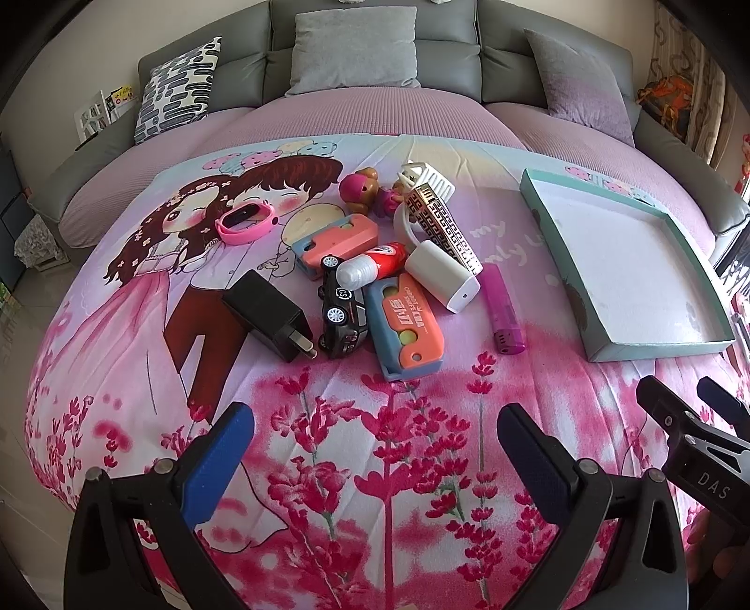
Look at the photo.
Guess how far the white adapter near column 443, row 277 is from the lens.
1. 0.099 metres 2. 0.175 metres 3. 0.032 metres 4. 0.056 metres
2
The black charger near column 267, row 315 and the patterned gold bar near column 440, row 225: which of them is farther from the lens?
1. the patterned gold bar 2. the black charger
1
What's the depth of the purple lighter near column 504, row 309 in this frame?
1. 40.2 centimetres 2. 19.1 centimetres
2
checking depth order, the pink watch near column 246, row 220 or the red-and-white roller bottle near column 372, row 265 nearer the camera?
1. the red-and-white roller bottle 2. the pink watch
1
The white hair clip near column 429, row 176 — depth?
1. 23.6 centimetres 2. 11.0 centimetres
1
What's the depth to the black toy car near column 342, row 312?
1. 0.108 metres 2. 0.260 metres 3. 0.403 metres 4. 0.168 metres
4
